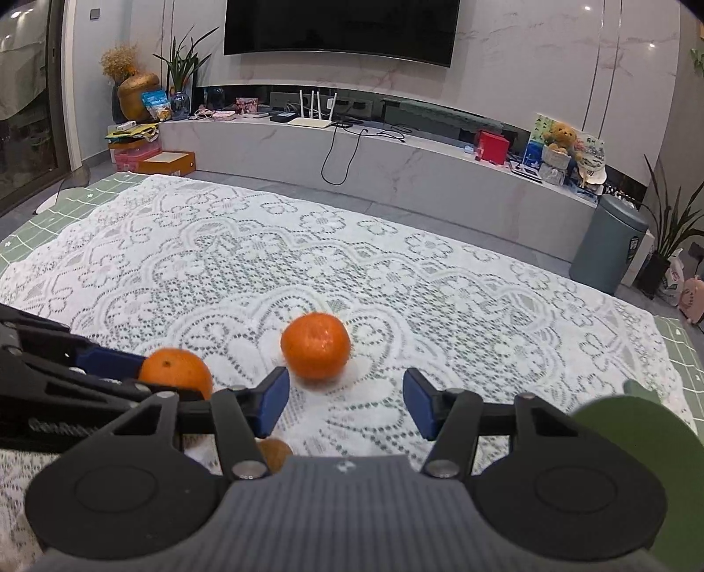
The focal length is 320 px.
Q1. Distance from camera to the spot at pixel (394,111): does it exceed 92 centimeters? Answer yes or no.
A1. yes

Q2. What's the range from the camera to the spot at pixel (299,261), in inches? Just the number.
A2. 13.6

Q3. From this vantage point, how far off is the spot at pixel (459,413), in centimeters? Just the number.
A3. 8.4

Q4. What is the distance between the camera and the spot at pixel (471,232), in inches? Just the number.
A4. 54.5

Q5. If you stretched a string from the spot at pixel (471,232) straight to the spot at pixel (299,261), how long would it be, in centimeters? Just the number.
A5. 122.7

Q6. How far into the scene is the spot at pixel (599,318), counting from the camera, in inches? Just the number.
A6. 12.7

